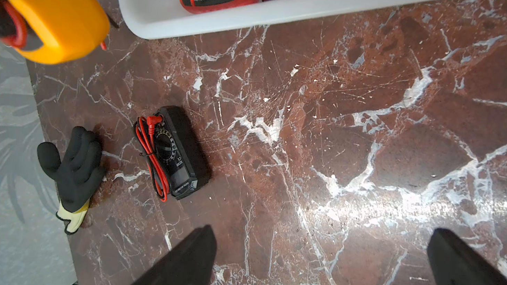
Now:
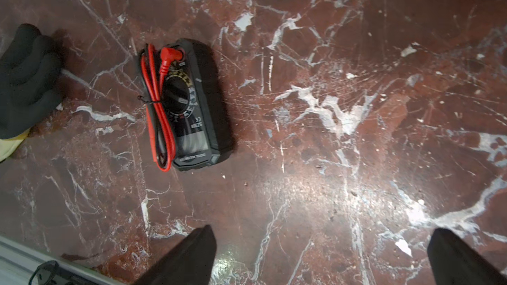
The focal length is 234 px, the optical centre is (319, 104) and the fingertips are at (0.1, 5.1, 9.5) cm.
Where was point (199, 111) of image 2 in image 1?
[178, 153]
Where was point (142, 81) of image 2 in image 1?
[139, 142]
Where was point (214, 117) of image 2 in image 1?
[189, 154]
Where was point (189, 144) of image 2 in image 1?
[178, 178]
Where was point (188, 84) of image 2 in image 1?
[169, 137]
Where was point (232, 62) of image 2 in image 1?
[197, 113]
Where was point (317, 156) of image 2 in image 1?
[262, 163]
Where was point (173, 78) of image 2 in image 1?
[160, 135]
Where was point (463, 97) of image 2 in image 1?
[334, 92]
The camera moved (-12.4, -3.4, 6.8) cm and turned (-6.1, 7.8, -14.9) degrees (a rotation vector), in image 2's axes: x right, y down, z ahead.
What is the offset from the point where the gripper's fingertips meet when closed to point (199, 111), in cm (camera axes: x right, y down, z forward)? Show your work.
Same point in image 1: (178, 153)
Lens distortion: small
With the camera's turn undone = (178, 153) rotated by (6.1, -7.8, 14.9) degrees = (127, 86)
Parallax in x = 127 - 199 = -72 px
Pixels from centre = 127 - 319 = -192 px
Depth = (focal length · move right - pixels from centre · move ahead) / parallax = (234 · (-12.4) - (-192) · 6.8) / (-72) = (-2901.6 - (-1305.6)) / (-72) = -1596 / (-72) = 22.2 cm
Right of the camera = (x - centre x) · depth / focal length = (199 - 319) · 22.2 / 234 = -11.4 cm
Down from the camera = (y - centre y) · depth / focal length = (111 - 104) · 22.2 / 234 = 0.7 cm
Offset = (right, down, depth) - fingertips = (-11.4, 0.7, 22.2) - (0.1, 5.1, 9.5) = (-11.5, -4.4, 12.7) cm
Would the fingertips close on that exact spot? no
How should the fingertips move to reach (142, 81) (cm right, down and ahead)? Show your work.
Same point in image 1: (139, 142)
Lens distortion: small
With the camera's turn undone = (139, 142) rotated by (6.1, -7.8, 14.9) degrees = (81, 62)
Parallax in x = 81 - 142 = -61 px
Pixels from centre = 81 - 319 = -238 px
Depth = (focal length · move right - pixels from centre · move ahead) / parallax = (234 · (-12.4) - (-238) · 6.8) / (-61) = (-2901.6 - (-1618.4)) / (-61) = -1283.2 / (-61) = 21.0 cm
Right of the camera = (x - centre x) · depth / focal length = (142 - 319) · 21.0 / 234 = -15.9 cm
Down from the camera = (y - centre y) · depth / focal length = (81 - 104) · 21.0 / 234 = -2.1 cm
Offset = (right, down, depth) - fingertips = (-15.9, -2.1, 21.0) - (0.1, 5.1, 9.5) = (-16.0, -7.2, 11.5) cm
Would the fingertips close on that exact spot? no
